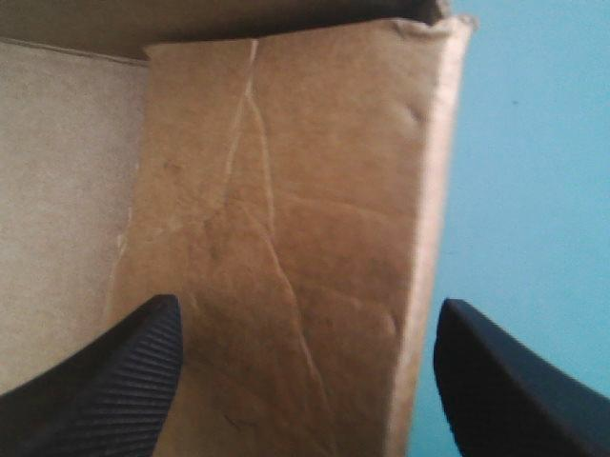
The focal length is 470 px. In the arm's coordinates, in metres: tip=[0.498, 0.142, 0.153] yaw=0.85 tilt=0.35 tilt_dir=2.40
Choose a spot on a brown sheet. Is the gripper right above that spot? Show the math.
Brown sheet: pixel (289, 190)
Where the gripper would land: (309, 330)
Error right in the picture ≈ -0.006 m
Error up in the picture ≈ 0.036 m
Picture right, in the arm's axes = (cos(yaw), sin(yaw)) = (cos(0.85), sin(0.85)) = (0.660, 0.751)
Picture up, in the arm's axes = (-sin(yaw), cos(yaw)) = (-0.751, 0.660)
Move = error right × picture right + error up × picture up = -0.006 × (0.660, 0.751) + 0.036 × (-0.751, 0.660) = (-0.031, 0.019) m
New position = tip + move = (0.498, 0.142) + (-0.031, 0.019) = (0.467, 0.161) m
Distance to move = √((-0.031)² + 0.019²) = 0.036 m
Lined up (within 0.02 m)? 0.036 ≥ 0.02, so no
